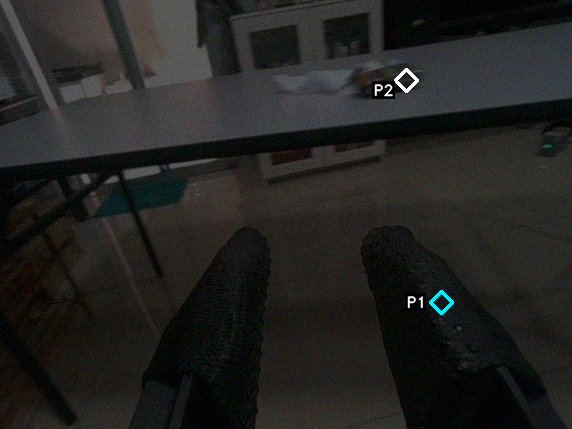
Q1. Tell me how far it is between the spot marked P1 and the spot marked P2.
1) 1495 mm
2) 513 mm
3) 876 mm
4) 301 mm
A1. 2) 513 mm

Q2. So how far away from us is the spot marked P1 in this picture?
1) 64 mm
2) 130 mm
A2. 1) 64 mm

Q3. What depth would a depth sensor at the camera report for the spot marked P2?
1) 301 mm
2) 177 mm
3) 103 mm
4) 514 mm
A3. 4) 514 mm

